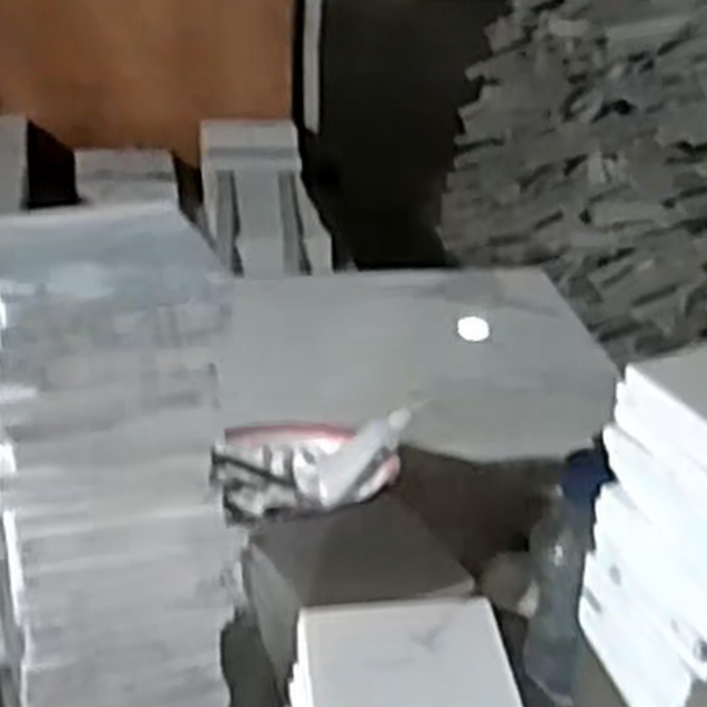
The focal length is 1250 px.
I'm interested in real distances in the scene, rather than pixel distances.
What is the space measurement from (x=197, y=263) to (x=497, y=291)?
70.4 cm

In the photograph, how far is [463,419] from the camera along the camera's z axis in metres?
1.02

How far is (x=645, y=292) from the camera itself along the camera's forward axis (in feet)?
8.03

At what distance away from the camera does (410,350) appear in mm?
1019

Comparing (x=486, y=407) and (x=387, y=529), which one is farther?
(x=486, y=407)

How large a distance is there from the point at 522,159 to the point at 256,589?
2.24 meters

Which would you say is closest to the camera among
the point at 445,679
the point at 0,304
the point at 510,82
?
the point at 0,304

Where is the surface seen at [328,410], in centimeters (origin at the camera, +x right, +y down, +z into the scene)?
(-2.0, 4.6, 101.1)

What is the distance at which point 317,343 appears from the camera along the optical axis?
3.311ft

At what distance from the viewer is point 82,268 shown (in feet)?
1.85

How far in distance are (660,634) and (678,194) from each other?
184.5 cm

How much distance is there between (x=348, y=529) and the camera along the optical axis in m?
0.76

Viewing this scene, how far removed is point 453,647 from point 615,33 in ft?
7.30

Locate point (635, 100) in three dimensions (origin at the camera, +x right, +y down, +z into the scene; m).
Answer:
(0.590, -0.529, 2.585)

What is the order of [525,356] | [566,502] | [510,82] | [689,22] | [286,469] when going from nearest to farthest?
[566,502] < [286,469] < [525,356] < [689,22] < [510,82]

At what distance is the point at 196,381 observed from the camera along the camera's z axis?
0.60m

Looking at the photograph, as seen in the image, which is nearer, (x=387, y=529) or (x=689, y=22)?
(x=387, y=529)

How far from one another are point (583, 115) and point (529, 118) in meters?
0.17

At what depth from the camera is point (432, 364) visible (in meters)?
1.02

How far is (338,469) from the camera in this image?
3.029ft

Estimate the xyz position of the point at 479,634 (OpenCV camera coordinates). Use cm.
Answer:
(6.5, 14.4, 64.6)

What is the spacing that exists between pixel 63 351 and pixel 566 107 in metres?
2.35
